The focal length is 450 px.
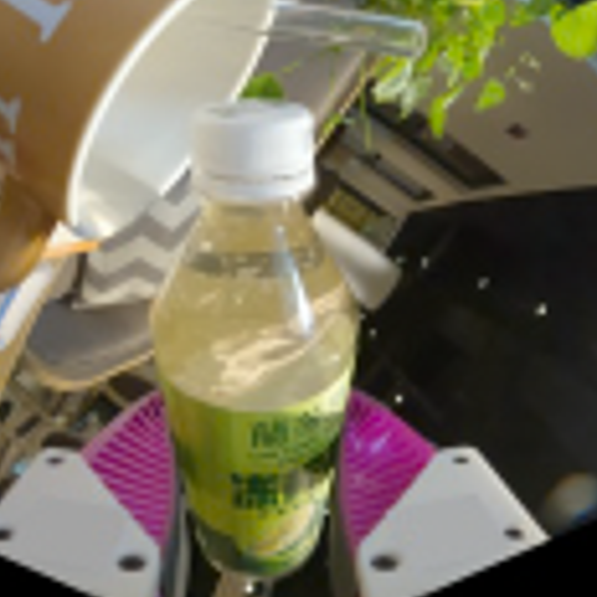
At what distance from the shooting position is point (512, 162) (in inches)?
116.63

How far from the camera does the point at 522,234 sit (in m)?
3.375

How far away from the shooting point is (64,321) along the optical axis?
3.505 ft

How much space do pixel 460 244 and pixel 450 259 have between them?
0.650 feet

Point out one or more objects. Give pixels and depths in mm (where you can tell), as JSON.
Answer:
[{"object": "brown paper cup", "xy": [54, 64], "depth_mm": 66}, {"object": "clear bottle", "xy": [254, 362]}]

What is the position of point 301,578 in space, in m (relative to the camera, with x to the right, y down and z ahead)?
(0.095, 2.855, 3.834)

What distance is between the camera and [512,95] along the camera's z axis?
2.110 meters

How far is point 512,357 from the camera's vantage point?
3.096 m

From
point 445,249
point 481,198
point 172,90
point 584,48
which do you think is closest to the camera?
point 172,90

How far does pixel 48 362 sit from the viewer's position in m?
0.938

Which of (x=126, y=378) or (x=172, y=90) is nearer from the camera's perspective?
(x=172, y=90)

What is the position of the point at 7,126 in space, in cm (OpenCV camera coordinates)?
(-6.1, -3.4, 7.5)

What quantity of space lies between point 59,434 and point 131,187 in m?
2.536

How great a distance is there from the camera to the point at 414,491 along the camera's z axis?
0.093 m

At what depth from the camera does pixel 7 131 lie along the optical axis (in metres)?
0.076

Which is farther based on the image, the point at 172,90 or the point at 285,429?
the point at 172,90

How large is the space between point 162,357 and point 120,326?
1.231m

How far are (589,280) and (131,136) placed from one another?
2.991m
